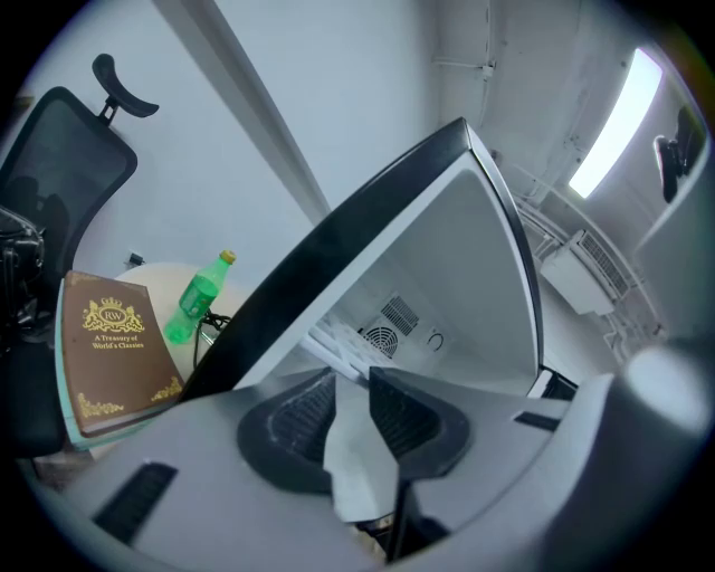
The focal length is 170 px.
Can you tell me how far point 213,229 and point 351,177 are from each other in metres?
1.013

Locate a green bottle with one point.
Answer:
(196, 299)

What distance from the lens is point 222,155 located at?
61.3 centimetres

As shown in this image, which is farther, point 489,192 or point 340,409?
point 340,409

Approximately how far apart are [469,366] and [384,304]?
0.241 metres

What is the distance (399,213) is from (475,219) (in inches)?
3.45

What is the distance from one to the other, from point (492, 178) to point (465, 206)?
0.030 meters

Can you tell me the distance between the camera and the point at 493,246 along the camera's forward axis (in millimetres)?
121

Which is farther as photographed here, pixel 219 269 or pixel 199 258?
pixel 199 258

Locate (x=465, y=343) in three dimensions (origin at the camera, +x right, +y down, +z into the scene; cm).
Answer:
(25.4, 13.6, 33.9)

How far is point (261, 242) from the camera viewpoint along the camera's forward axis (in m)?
1.172

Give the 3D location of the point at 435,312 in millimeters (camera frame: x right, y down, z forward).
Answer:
(176, 61, 352)

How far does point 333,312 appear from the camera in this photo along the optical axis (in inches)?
11.37

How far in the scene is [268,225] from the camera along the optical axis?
111.9 centimetres

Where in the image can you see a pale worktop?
(155, 275)

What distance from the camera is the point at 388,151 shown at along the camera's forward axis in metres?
1.191

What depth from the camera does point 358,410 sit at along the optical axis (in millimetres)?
335

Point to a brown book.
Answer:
(112, 346)

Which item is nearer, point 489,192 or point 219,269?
point 489,192

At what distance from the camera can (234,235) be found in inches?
38.00
